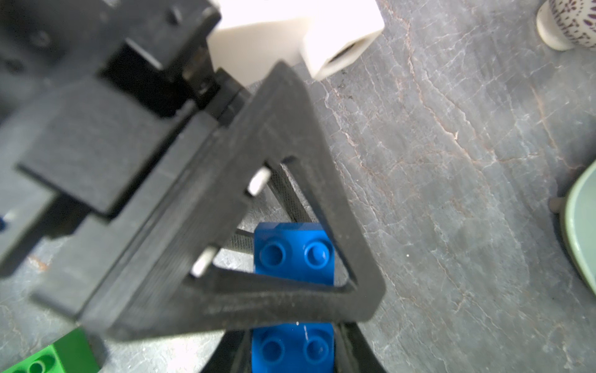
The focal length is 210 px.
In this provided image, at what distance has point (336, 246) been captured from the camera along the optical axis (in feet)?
0.22

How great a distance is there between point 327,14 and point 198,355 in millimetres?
203

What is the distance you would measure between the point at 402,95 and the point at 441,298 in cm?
16.3

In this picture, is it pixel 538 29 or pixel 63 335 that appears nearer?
pixel 63 335

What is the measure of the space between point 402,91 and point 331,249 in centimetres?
16.5

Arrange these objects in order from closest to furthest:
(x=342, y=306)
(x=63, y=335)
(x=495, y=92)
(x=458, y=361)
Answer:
(x=342, y=306), (x=63, y=335), (x=458, y=361), (x=495, y=92)

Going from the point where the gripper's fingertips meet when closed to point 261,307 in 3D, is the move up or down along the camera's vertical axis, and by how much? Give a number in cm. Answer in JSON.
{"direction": "up", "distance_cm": 1.9}

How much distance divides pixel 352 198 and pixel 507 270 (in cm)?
14.8

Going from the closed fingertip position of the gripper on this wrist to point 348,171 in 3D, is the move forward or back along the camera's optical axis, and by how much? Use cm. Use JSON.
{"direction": "forward", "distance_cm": 7.7}

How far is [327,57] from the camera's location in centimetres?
9.5

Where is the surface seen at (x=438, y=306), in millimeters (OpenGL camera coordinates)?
(119, -92, -171)

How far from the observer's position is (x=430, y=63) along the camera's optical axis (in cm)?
18.7

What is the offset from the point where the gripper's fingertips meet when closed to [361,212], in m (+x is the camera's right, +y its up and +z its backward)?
(0.055, 0.031, -0.075)

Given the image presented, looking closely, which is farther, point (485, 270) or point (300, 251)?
point (485, 270)

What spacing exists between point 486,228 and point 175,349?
10.36 inches

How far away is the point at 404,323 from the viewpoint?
0.547ft

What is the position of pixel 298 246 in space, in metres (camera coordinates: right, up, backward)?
(0.002, -0.021, -0.078)

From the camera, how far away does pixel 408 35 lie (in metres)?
0.19

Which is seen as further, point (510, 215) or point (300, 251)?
point (510, 215)

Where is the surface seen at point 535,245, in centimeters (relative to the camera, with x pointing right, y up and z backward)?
(21.6, -4.8, -18.4)

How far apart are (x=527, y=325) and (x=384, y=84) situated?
0.23 meters

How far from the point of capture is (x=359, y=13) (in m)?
0.09

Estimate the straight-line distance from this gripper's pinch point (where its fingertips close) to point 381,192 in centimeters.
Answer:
11.7

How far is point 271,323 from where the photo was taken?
0.197ft

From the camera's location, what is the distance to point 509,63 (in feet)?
0.64

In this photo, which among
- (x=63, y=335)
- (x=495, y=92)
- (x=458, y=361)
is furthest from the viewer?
(x=495, y=92)

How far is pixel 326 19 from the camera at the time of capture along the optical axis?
0.08 metres
